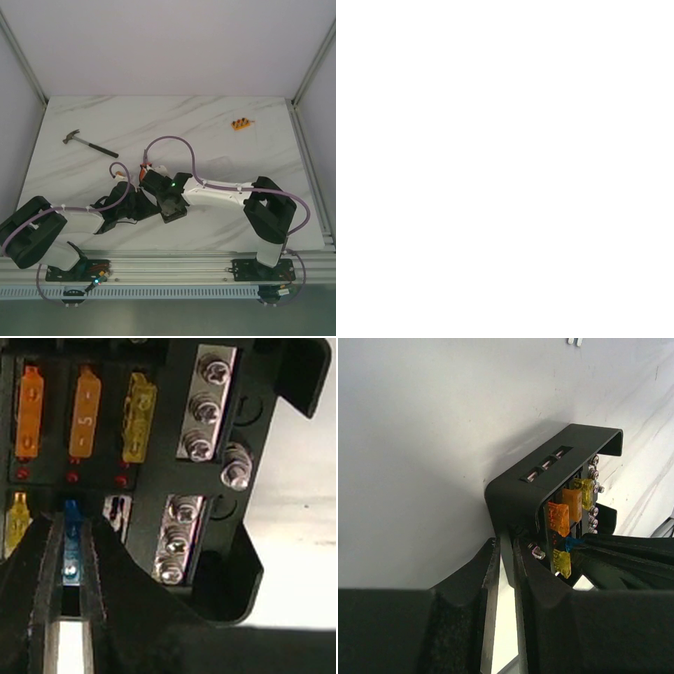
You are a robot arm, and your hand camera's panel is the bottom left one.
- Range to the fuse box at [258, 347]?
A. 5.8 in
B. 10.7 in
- A
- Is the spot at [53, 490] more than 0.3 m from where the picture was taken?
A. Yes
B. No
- B
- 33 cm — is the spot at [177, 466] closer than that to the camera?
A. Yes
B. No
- A
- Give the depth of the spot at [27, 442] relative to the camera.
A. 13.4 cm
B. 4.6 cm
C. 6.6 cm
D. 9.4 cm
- A
